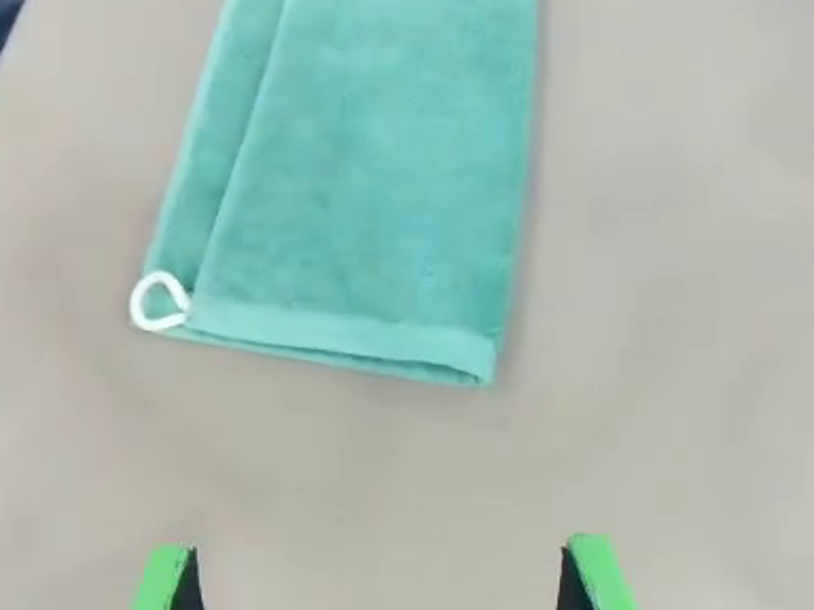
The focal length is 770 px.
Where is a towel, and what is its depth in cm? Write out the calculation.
Position in the image: (350, 126)
Endpoints: (198, 90), (530, 146)
Size in pixels = √((530 − 198)² + (146 − 90)²) = 337 px
Physical size ≈ 19.3 cm
Distance from the camera = focal length × physical size ÷ size in pixels = 770 × 19.3 ÷ 337 = 44.1 cm
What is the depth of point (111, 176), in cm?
39.8
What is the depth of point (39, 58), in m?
0.417
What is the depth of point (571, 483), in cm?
37.4
